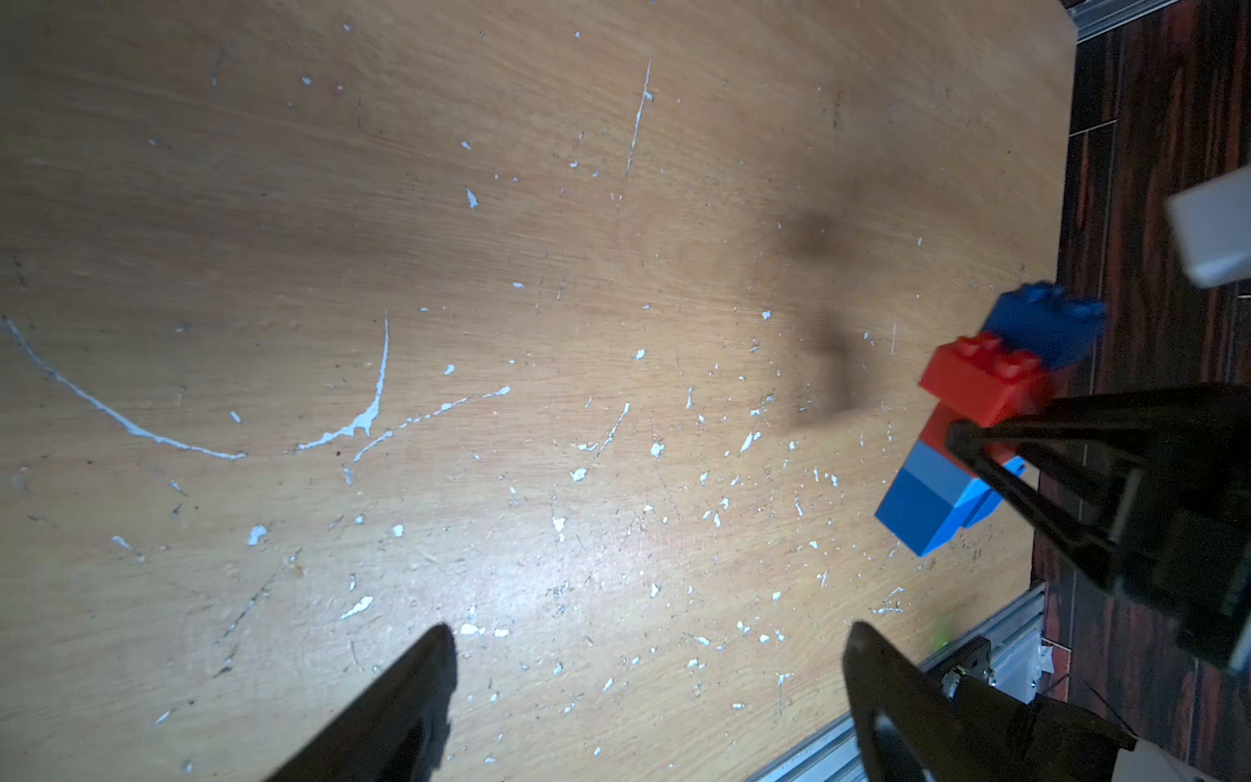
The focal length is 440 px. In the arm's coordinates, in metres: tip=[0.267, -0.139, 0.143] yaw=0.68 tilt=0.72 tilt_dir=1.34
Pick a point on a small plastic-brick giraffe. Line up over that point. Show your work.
Small plastic-brick giraffe: pixel (978, 377)
Going straight down, the gripper lands at: (477, 497)
Gap right in the image ≈ 0.179 m
Gap up in the image ≈ 0.052 m
Image right, in the arm's axes = (cos(yaw), sin(yaw)) = (cos(0.68), sin(0.68)) = (0.778, 0.629)
Image up, in the arm's axes = (-sin(yaw), cos(yaw)) = (-0.629, 0.778)
Move = gap right × image right + gap up × image up = 0.179 × (0.778, 0.629) + 0.052 × (-0.629, 0.778) = (0.107, 0.153) m
Goal = tip + move = (0.267, -0.139) + (0.107, 0.153) = (0.374, 0.014) m
Distance to move = √(0.107² + 0.153²) = 0.187 m
Lined up before moving (within 0.02 m)? 0.187 ≥ 0.02, so no
